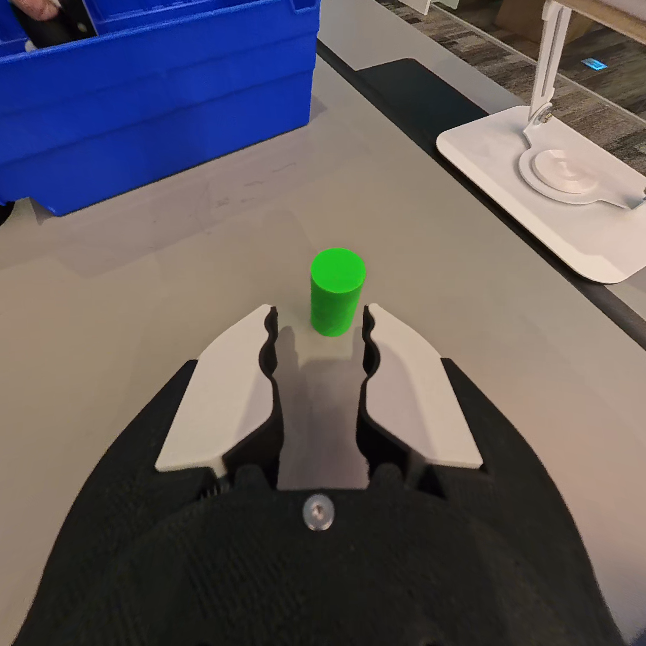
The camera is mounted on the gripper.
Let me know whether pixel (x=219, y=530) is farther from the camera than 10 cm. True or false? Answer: false
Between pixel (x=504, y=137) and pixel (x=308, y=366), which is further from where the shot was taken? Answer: pixel (x=504, y=137)
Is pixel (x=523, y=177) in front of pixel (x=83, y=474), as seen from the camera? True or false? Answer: false
